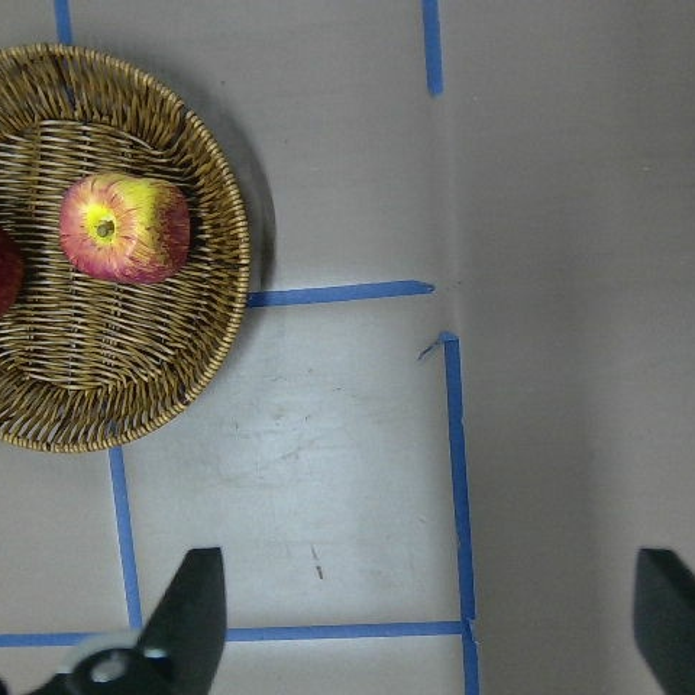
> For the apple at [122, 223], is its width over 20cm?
Nope.
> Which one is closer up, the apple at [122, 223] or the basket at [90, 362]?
apple
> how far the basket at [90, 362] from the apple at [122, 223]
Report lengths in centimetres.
12.5
